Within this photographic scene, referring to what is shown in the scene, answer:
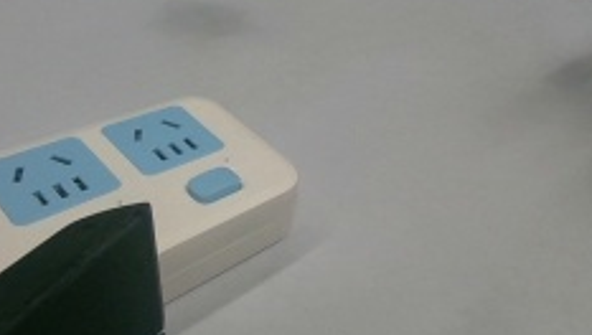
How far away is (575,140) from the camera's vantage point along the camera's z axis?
311 mm

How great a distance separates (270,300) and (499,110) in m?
0.203

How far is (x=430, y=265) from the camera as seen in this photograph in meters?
0.221

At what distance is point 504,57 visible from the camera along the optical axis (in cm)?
38.6

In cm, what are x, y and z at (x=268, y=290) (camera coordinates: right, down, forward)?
(-1.0, 4.5, 20.4)

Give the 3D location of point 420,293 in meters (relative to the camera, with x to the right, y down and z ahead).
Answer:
(0.049, 0.049, 0.209)

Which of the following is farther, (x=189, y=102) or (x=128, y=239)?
(x=189, y=102)

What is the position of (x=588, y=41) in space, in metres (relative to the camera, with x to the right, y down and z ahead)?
(0.245, -0.106, 0.434)

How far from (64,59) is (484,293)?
0.796 feet

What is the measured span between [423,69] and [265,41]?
0.102m

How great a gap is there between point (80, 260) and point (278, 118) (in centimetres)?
22.3

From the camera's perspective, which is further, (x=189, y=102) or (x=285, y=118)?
(x=285, y=118)

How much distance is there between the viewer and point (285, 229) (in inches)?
8.59

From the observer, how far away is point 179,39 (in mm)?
343

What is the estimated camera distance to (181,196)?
19.5cm

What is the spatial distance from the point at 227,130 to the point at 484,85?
198 millimetres

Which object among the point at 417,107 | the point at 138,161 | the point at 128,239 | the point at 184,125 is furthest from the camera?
the point at 417,107

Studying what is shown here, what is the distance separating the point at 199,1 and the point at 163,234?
24.5 centimetres

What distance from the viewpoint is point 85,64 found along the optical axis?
1.011 ft

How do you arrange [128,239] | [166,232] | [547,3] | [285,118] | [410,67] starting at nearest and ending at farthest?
[128,239]
[166,232]
[285,118]
[410,67]
[547,3]

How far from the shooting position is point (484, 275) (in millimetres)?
220

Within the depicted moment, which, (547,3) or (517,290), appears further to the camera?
(547,3)

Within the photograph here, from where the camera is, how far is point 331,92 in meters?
0.317
